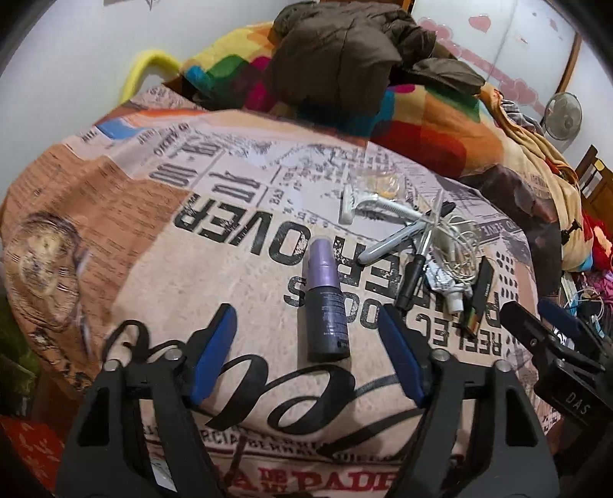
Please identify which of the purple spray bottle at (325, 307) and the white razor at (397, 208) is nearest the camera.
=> purple spray bottle
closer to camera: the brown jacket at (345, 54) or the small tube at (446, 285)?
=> small tube
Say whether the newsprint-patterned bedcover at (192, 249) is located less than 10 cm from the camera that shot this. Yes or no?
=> No.
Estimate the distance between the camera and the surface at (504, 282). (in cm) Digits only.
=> 19.5
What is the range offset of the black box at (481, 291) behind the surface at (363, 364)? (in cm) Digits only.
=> 2.6
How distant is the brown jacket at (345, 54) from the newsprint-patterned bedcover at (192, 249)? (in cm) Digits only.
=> 29.2
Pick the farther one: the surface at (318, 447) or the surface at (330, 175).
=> surface at (330, 175)
